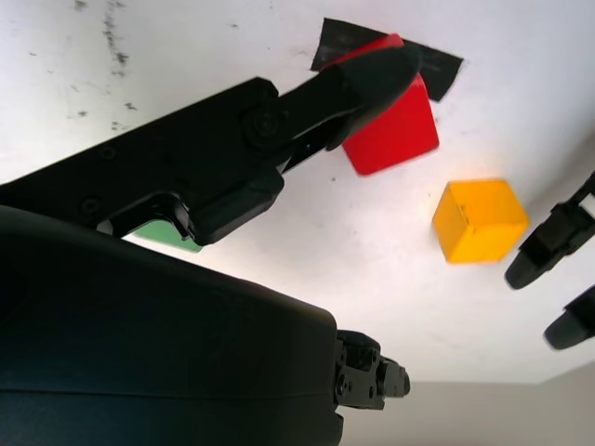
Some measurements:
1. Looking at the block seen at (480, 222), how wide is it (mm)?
~77 mm
